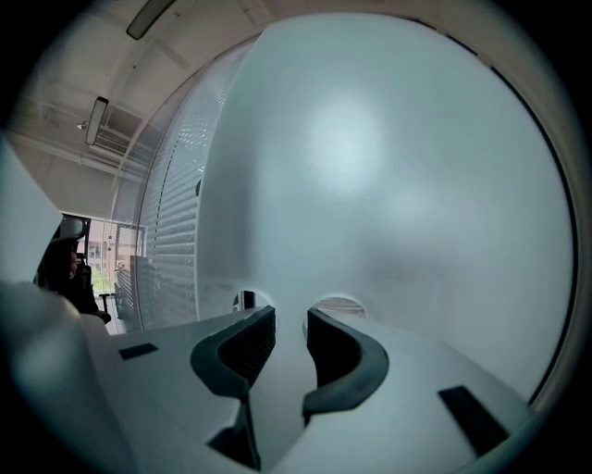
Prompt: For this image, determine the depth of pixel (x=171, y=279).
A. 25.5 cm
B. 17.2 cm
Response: A

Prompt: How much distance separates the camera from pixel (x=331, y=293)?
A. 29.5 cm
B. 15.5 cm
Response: B

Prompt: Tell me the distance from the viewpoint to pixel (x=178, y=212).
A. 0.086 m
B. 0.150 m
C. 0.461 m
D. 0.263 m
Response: D

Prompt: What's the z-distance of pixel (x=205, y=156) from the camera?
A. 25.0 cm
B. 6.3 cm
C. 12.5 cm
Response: A

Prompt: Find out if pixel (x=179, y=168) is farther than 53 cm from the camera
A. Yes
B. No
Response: B

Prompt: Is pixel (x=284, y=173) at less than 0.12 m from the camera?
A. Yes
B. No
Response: B

